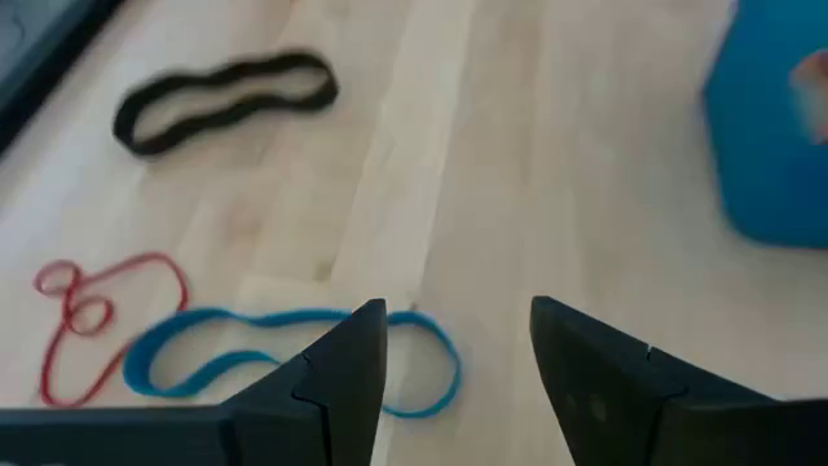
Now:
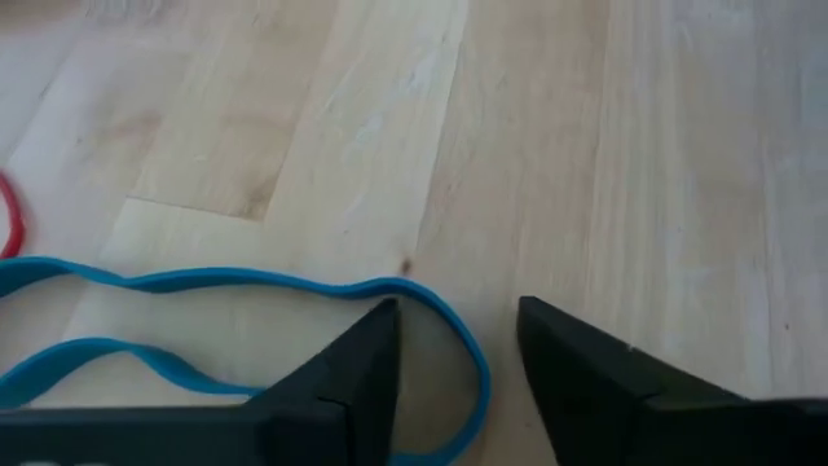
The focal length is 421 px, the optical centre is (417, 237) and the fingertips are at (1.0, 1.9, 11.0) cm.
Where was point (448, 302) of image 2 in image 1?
[441, 324]
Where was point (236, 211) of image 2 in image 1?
[312, 277]
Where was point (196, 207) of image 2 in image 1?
[288, 277]
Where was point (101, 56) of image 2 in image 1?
[226, 185]
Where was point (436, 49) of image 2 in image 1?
[429, 175]
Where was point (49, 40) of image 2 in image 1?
[195, 177]
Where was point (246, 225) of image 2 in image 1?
[319, 285]
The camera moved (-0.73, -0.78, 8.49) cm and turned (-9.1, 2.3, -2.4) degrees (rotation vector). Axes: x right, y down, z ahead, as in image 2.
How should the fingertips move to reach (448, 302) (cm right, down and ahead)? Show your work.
In image 1: (441, 324)
Lens distortion: small
Without the rotation = (441, 324) rotated by (9.1, -2.3, 2.4) degrees = (422, 256)
Shift in y = 256 - 302 = -46 px
Pixels from centre = 256 - 237 = 19 px
Depth = (focal length · move down - pixels from centre · move ahead) / shift = (421 · (-0.78) - 19 · 8.49) / (-46) = (-328.38 - 161.31) / (-46) = -489.69 / (-46) = 10.6 cm
Right of the camera = (x - centre x) · depth / focal length = (448 - 417) · 10.6 / 421 = 0.8 cm
Down from the camera = (y - centre y) · depth / focal length = (302 - 237) · 10.6 / 421 = 1.6 cm
From the fingertips = (right, down, depth) - fingertips = (0.8, 1.6, 10.6) - (1.0, 1.9, 11.0) = (-0.2, -0.3, -0.4) cm
If I closed now, would that point be between the fingertips? yes
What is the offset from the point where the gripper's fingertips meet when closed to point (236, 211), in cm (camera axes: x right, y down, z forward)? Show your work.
In image 1: (312, 277)
Lens distortion: small
Without the rotation = (312, 277) rotated by (9.1, -2.3, 2.4) degrees = (294, 205)
Shift in x = 294 - 236 = 58 px
Pixels from centre = 294 - 417 = -123 px
Depth = (focal length · move right - pixels from centre · move ahead) / shift = (421 · (-0.73) - (-123) · 8.49) / 58 = (-307.33 - (-1044.27)) / 58 = 736.94 / 58 = 12.7 cm
Right of the camera = (x - centre x) · depth / focal length = (236 - 417) · 12.7 / 421 = -5.5 cm
Down from the camera = (y - centre y) · depth / focal length = (211 - 237) · 12.7 / 421 = -0.8 cm
From the fingertips = (right, down, depth) - fingertips = (-5.5, -0.8, 12.7) - (1.0, 1.9, 11.0) = (-6.5, -2.7, 1.7) cm
If I closed now, would that point be between the fingertips? no
